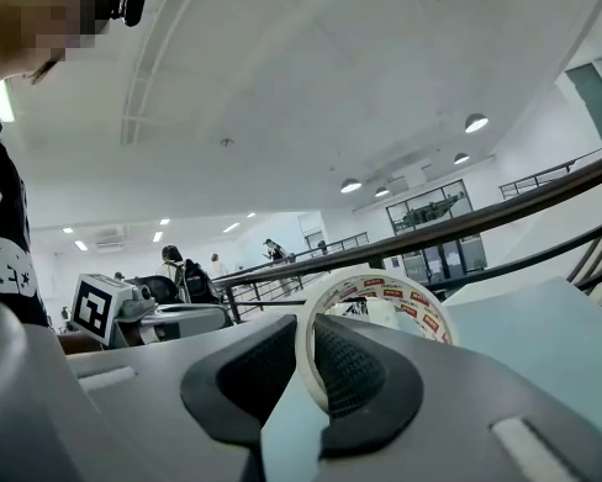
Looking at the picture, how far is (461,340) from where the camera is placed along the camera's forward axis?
13.97 inches

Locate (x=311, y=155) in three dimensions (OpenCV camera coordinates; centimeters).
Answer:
(25.4, -208.7, 427.6)

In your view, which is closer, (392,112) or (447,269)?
(392,112)

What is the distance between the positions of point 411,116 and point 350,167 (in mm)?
2269

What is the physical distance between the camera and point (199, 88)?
1864mm

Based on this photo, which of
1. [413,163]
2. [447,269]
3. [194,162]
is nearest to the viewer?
[194,162]

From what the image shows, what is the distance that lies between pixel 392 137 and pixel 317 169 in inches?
90.57

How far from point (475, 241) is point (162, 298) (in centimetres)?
893.0

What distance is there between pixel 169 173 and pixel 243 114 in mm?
1696

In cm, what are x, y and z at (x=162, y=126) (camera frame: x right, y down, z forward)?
(-218.8, -172.4, 218.9)

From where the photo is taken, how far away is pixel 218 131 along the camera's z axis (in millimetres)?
2787

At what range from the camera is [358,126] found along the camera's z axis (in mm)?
3640

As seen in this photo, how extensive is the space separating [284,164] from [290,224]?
2660mm

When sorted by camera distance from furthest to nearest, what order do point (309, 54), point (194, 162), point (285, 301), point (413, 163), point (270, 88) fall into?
point (413, 163) → point (194, 162) → point (270, 88) → point (309, 54) → point (285, 301)

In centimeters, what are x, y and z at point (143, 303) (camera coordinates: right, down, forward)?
(-21.1, 9.0, 20.7)

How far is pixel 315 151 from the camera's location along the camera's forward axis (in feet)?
13.60

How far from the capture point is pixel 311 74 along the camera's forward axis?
7.134 ft

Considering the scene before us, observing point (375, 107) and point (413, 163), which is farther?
point (413, 163)

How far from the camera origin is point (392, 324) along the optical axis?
482 mm

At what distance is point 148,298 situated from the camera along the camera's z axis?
8.87 inches

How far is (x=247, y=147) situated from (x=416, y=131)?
4508 millimetres

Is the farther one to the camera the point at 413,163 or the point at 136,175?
the point at 413,163

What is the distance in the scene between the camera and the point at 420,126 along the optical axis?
12.846 ft
